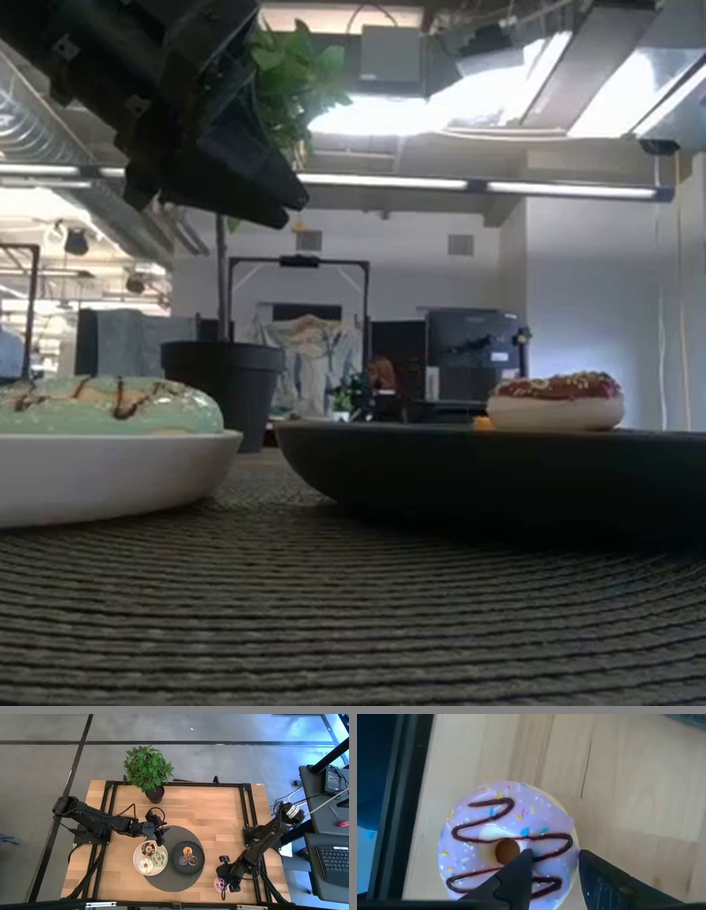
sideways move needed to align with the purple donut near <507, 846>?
1.1 inches left.
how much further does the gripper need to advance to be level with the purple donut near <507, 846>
0.5 inches.
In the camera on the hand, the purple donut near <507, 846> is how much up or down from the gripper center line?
0.1 inches up.
